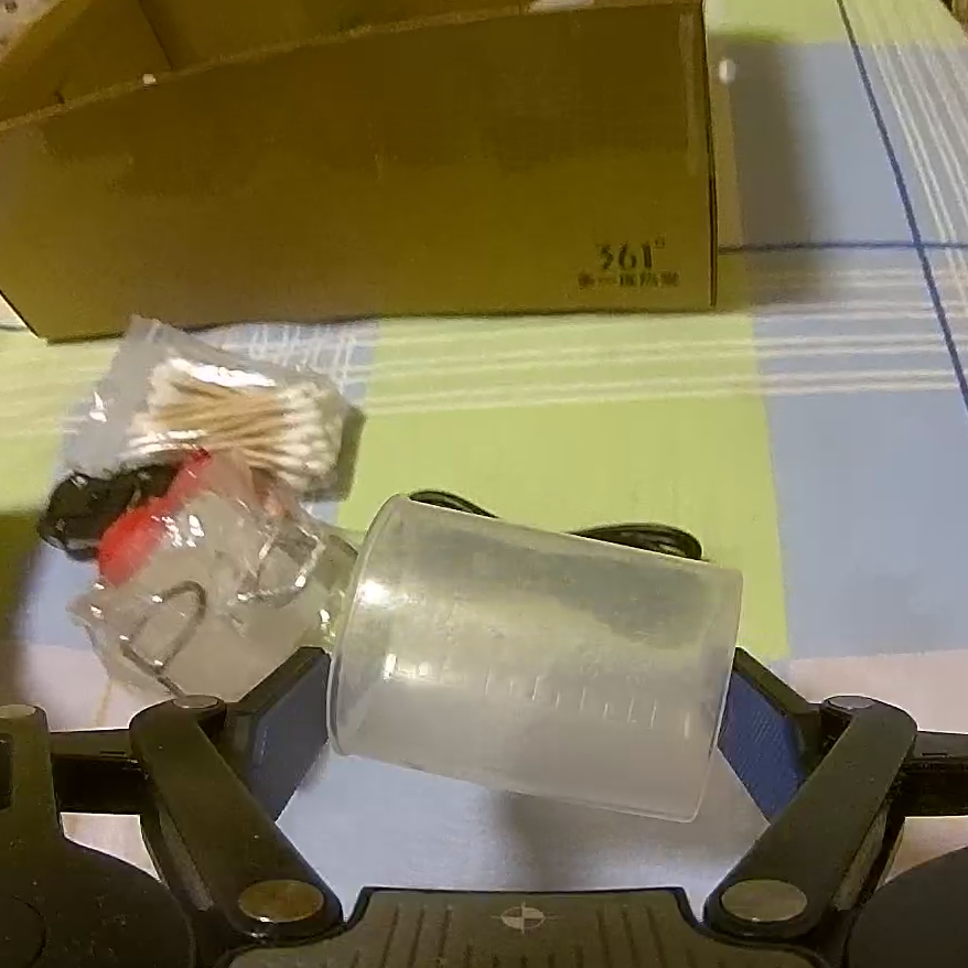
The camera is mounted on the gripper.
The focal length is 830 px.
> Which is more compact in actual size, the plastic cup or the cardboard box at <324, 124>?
The plastic cup.
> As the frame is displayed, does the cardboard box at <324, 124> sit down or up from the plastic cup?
Up.
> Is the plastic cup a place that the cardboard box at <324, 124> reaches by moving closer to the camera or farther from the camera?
Closer.
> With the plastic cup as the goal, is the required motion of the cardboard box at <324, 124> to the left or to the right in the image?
Right.
